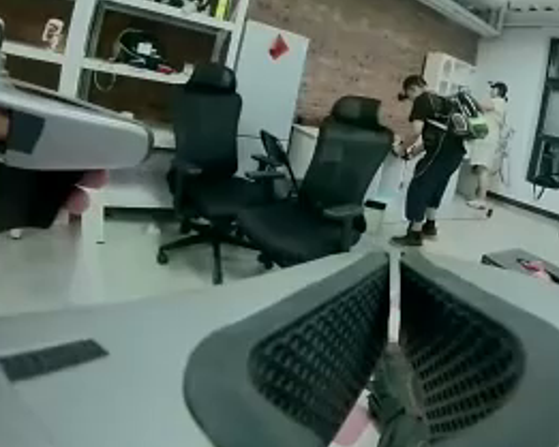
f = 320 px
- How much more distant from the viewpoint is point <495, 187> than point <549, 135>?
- 76 cm.
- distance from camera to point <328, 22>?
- 291 cm.
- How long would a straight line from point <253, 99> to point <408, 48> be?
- 238 cm.
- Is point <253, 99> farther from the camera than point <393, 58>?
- No.
